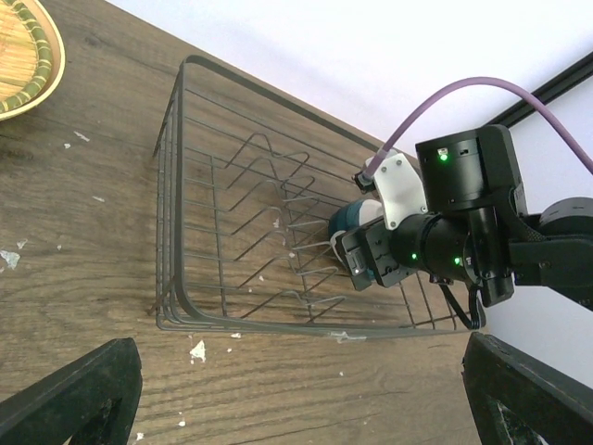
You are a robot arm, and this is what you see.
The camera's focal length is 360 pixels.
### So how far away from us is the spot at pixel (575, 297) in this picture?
~9.5 inches

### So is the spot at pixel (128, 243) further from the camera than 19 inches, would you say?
No

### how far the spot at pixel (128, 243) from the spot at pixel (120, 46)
~10.6 inches

